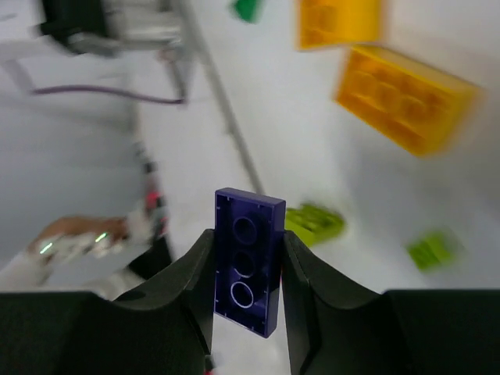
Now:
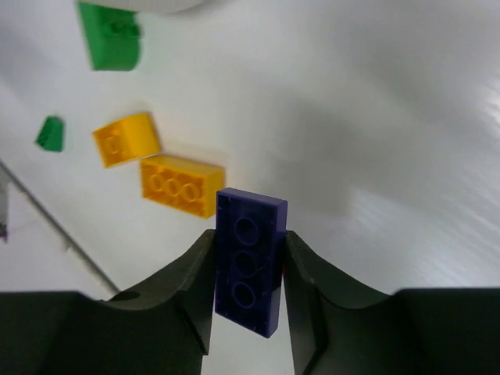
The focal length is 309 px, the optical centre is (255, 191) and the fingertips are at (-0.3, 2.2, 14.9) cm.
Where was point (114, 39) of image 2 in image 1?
out of view
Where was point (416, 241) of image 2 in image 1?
out of view
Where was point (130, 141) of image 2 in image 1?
[345, 15]
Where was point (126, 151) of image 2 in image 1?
[335, 31]
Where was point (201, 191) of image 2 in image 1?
[433, 114]
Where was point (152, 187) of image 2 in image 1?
[350, 89]
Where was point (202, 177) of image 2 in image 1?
[443, 92]
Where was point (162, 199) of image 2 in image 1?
[359, 110]
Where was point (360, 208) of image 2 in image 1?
out of view
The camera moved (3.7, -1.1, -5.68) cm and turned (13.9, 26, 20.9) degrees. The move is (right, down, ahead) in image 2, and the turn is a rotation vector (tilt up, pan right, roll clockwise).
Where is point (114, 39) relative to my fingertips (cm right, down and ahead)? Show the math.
Same point in image 1: out of view, so can't triangulate
Estimated depth ≈ 20.5 cm
Right of the camera ≈ -9.5 cm
Down from the camera ≈ -10.2 cm
From the fingertips = (right, down, depth) - fingertips = (-9.5, -10.2, 20.5) - (-0.3, 2.2, 14.9) = (-9.2, -12.4, 5.6) cm
Between the fingers? no
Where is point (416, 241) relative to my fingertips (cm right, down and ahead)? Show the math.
Same point in image 1: out of view, so can't triangulate
Estimated depth ≈ 16.8 cm
Right of the camera = (x - centre x) × depth / focal length = (416 - 255) × 16.8 / 309 = 8.8 cm
Down from the camera = (y - centre y) × depth / focal length = (241 - 191) × 16.8 / 309 = 2.7 cm
From the fingertips = (right, down, depth) - fingertips = (8.8, 2.7, 16.8) - (-0.3, 2.2, 14.9) = (9.1, 0.5, 1.9) cm
Between the fingers? no
